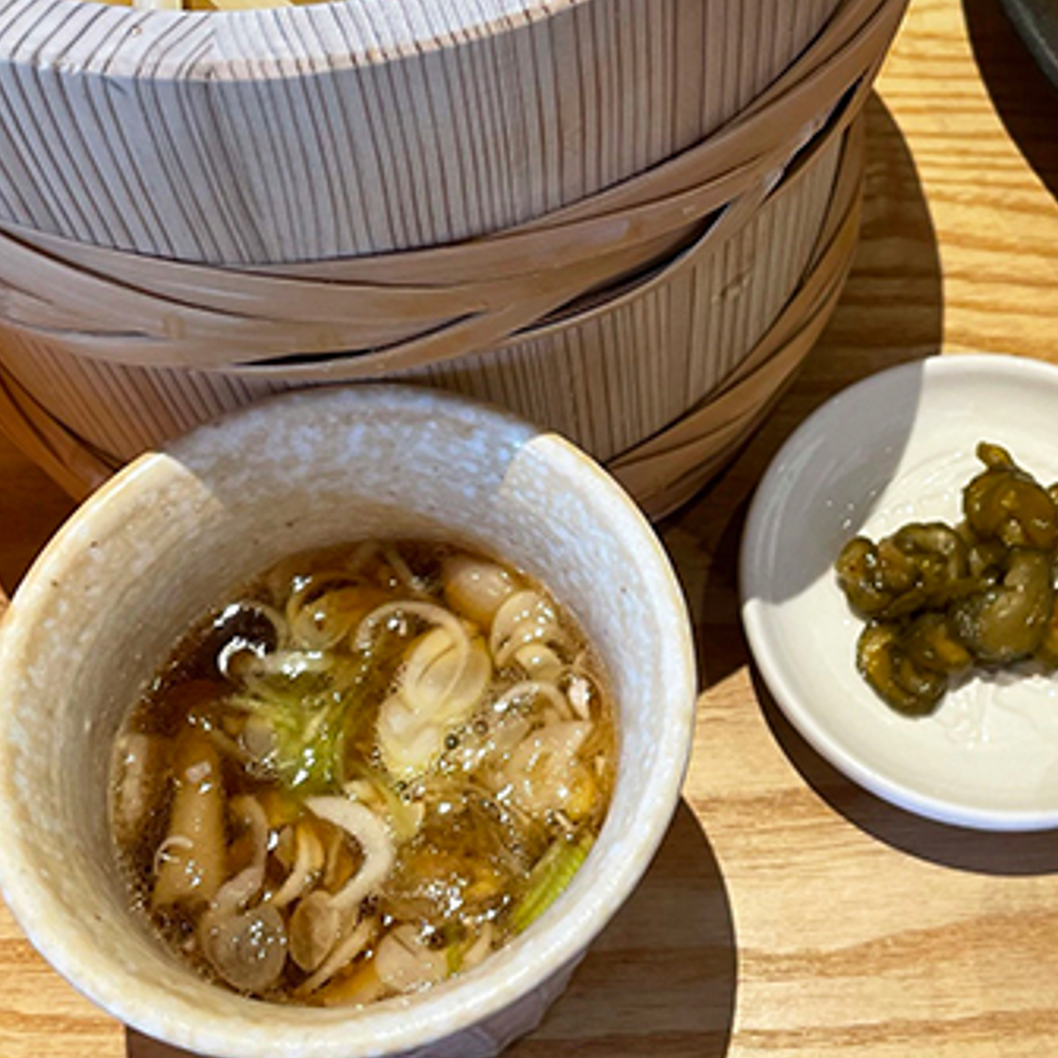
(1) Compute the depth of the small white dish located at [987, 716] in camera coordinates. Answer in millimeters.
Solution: Roughly 357 millimeters
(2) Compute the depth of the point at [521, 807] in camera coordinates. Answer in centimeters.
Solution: Roughly 31.6 centimeters
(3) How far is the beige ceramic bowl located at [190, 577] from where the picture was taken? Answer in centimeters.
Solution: Roughly 31.6 centimeters
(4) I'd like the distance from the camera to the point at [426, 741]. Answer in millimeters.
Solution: Roughly 323 millimeters
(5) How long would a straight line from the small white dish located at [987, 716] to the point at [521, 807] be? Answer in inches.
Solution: Roughly 3.2 inches
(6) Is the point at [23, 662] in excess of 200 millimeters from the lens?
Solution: Yes
